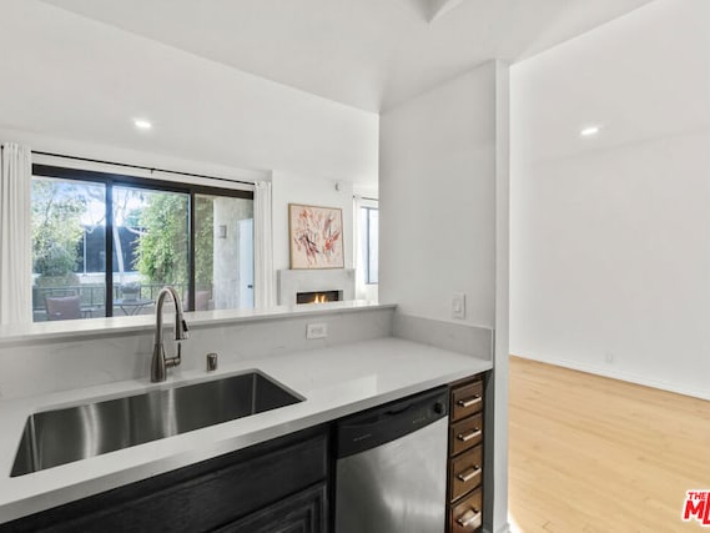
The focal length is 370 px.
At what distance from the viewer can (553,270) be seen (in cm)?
451

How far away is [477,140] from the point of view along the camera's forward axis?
1.73 m

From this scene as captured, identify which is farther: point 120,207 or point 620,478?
point 120,207

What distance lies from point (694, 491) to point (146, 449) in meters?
2.76

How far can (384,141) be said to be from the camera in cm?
224

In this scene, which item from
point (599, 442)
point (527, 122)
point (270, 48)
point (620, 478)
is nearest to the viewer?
point (270, 48)

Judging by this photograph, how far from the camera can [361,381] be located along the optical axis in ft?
4.44

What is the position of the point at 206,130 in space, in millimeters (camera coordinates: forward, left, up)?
(3542, 1463, 1336)

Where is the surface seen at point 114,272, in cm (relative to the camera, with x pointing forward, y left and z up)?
(414, 279, -7)

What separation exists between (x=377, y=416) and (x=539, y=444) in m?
1.94

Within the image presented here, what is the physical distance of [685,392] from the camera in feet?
11.6

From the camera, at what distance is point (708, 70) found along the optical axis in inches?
97.5

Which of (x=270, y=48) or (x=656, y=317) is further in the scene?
(x=656, y=317)

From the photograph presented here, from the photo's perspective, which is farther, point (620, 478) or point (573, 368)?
point (573, 368)

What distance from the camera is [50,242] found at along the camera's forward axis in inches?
149

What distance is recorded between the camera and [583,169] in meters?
4.21

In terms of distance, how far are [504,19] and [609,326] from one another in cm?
377

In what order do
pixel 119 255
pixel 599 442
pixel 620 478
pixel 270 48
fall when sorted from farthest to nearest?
1. pixel 119 255
2. pixel 599 442
3. pixel 620 478
4. pixel 270 48

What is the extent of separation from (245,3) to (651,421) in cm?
383

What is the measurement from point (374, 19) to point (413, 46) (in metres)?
0.25

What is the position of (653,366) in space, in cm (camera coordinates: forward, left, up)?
(374, -296, -99)

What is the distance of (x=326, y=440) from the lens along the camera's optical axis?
113 cm

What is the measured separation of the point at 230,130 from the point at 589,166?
12.8 ft
